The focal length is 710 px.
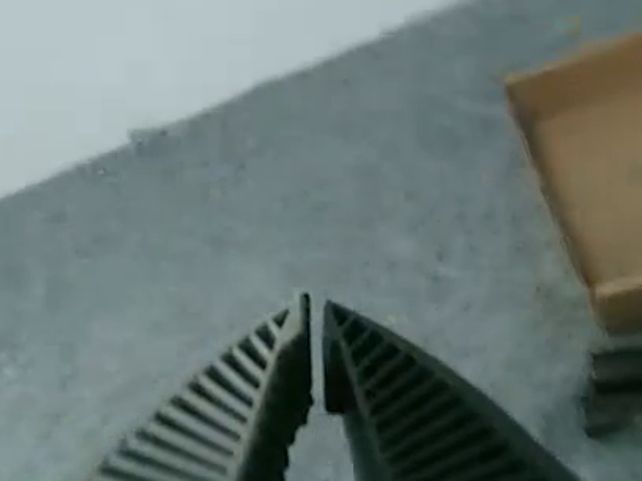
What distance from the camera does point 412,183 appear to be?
0.463 metres

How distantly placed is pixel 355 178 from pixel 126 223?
7.32 inches

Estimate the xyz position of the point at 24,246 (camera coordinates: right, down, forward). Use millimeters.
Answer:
(-233, 4, 587)

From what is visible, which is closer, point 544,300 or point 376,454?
point 376,454

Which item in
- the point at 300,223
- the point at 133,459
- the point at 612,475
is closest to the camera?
the point at 133,459

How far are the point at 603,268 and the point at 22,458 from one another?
0.374 meters

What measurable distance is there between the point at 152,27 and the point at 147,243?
166 millimetres

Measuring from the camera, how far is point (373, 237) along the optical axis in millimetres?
453

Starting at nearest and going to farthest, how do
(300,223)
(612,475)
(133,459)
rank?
(133,459) → (612,475) → (300,223)

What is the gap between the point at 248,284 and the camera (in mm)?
474

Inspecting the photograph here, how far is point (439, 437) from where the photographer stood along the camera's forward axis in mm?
92

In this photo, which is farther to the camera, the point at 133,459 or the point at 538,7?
the point at 538,7

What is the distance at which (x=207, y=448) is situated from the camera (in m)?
0.091

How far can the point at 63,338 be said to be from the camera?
20.36 inches

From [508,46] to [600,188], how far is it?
15.8 cm

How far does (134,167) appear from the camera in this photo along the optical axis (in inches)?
23.02

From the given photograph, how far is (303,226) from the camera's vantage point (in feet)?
1.582

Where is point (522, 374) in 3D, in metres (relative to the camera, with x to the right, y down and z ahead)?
(0.104, 0.069, 0.366)

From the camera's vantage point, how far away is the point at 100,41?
0.552 meters

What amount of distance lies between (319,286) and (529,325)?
0.443 feet

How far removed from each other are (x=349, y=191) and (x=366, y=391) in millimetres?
383

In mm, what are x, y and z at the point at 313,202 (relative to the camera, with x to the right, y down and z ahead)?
(-5, -26, 489)

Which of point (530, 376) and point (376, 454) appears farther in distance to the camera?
point (530, 376)
